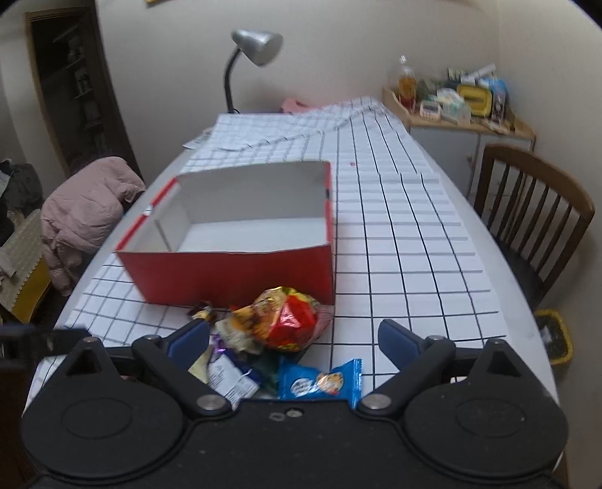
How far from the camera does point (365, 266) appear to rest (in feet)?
1.296

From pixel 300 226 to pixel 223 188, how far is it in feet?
0.497

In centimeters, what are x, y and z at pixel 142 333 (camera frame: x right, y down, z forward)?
(-21.6, 10.8, 34.3)

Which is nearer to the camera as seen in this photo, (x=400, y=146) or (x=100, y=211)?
(x=400, y=146)

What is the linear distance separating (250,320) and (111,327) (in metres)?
0.262

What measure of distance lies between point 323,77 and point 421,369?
1.218m

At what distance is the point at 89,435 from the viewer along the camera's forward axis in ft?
0.119

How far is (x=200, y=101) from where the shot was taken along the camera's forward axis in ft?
3.517

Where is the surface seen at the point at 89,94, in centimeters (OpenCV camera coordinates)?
(-230.0, -180.6, 208.8)

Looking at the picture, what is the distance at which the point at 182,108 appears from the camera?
3.572 feet

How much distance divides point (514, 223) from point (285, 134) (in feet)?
2.836

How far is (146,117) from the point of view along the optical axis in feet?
3.636

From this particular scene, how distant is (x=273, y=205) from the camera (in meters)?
0.486

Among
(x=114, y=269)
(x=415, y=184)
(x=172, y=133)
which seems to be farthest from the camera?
(x=172, y=133)

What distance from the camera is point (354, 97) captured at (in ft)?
3.446

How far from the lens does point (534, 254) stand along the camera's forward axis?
0.713 m

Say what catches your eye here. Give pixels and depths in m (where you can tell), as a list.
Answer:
- empty red box (233, 271): 0.302 m
- wooden chair (534, 222): 0.683 m
- yellow bin (555, 339)
- blue packet (319, 381): 0.240 m
- desk lamp (259, 46): 0.698 m

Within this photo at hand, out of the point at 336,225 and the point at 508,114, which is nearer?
the point at 336,225
